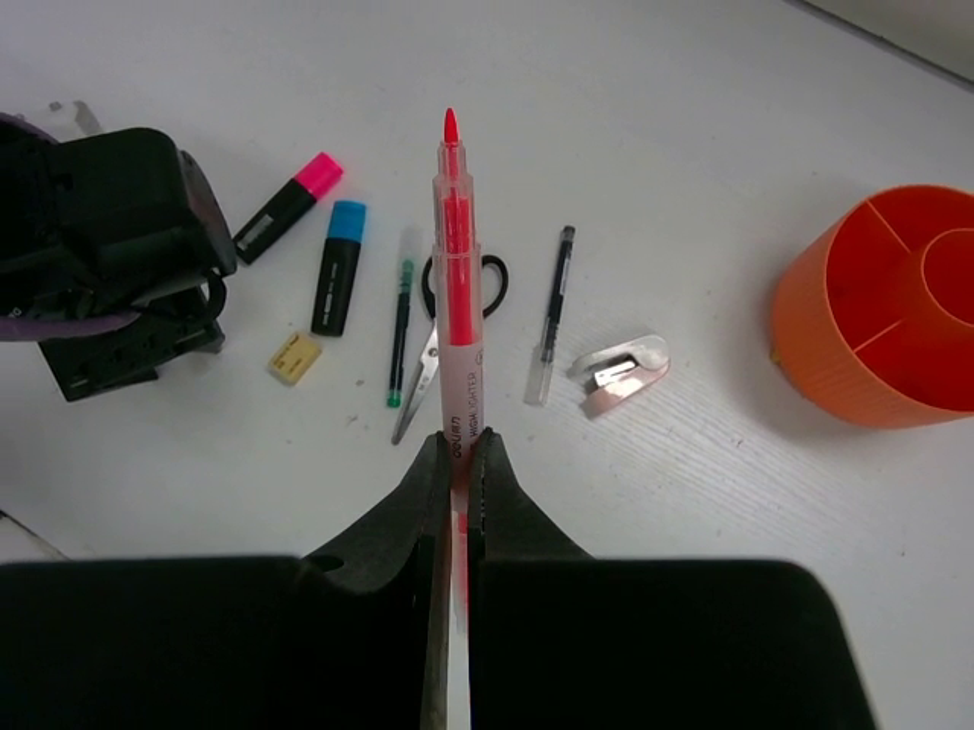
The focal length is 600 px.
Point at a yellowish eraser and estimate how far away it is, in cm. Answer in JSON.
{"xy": [299, 353], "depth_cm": 43.0}
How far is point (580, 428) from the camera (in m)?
0.431
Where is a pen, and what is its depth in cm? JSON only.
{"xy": [539, 380], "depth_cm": 43.9}
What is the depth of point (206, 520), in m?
0.410
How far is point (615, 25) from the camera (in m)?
0.521
